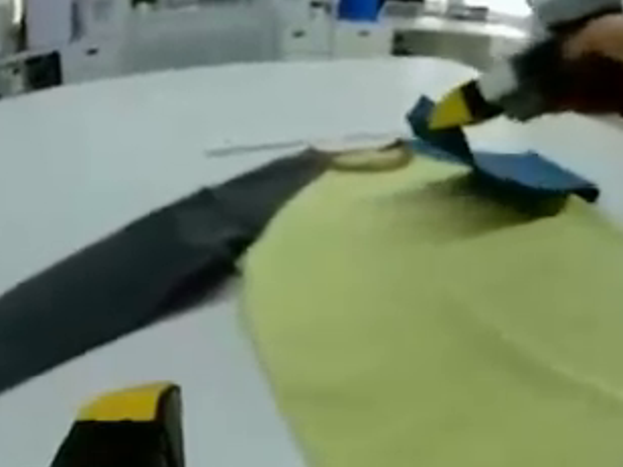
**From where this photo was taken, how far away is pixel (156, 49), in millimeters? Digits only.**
1044

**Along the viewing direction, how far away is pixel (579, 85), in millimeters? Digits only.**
239

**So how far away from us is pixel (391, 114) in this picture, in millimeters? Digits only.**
653

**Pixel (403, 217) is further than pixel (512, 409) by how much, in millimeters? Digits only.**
173

